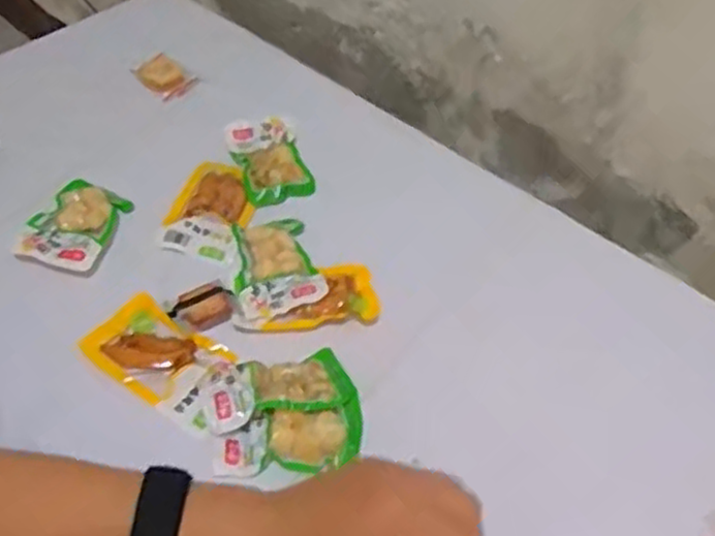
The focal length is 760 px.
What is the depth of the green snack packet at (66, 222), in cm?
74.7
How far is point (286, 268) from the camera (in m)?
0.71
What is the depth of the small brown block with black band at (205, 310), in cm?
69.1
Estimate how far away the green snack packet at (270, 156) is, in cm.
83.4
